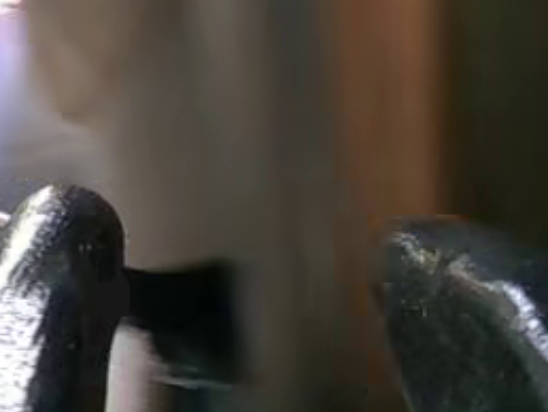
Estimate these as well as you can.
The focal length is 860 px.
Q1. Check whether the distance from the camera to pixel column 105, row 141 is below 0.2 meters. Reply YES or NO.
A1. NO

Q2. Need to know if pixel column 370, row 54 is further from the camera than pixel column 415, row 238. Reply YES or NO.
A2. YES

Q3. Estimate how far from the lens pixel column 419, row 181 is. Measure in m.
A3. 0.232 meters

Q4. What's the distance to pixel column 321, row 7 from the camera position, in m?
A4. 0.219 meters

